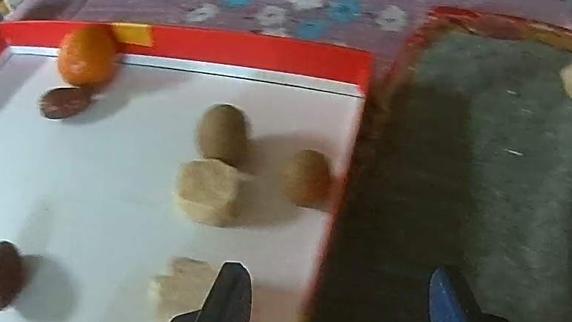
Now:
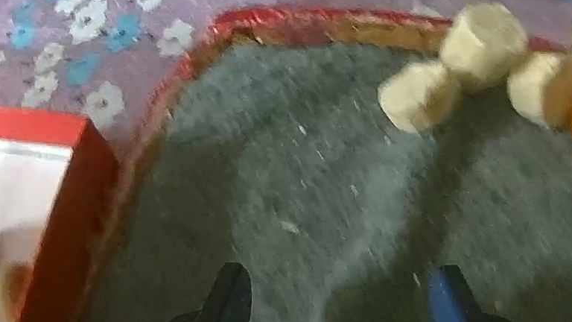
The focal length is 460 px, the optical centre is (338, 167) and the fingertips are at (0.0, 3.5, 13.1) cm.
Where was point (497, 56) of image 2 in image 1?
out of view
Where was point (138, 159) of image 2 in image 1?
[392, 97]
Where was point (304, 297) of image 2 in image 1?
[528, 198]
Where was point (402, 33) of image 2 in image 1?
[566, 39]
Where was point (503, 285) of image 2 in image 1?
out of view
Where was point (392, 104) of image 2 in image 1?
out of view
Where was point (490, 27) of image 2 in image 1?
out of view
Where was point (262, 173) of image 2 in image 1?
[489, 116]
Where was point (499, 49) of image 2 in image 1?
out of view
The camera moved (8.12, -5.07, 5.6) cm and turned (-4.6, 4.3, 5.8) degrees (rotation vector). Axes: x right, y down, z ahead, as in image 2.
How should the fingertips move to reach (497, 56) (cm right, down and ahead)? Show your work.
In image 1: out of view, so can't triangulate
Depth ≈ 15.5 cm
Right of the camera ≈ 5.7 cm
Down from the camera ≈ -4.0 cm
From the fingertips = (right, down, depth) - fingertips = (5.7, -4.0, 15.5) - (0.0, 3.5, 13.1) = (5.7, -7.5, 2.4) cm
Would the fingertips close on that exact spot? no
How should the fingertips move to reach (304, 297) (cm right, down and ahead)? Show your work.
In image 1: (528, 198)
Lens distortion: too large to triangulate
Depth ≈ 14.0 cm
Right of the camera = (x - centre x) * depth / focal length = (304 - 338) * 14.0 / 460 = -1.0 cm
Down from the camera = (y - centre y) * depth / focal length = (297 - 167) * 14.0 / 460 = 4.0 cm
From the fingertips = (right, down, depth) - fingertips = (-1.0, 4.0, 14.0) - (0.0, 3.5, 13.1) = (-1.0, 0.5, 0.9) cm
Would the fingertips close on that exact spot? maybe
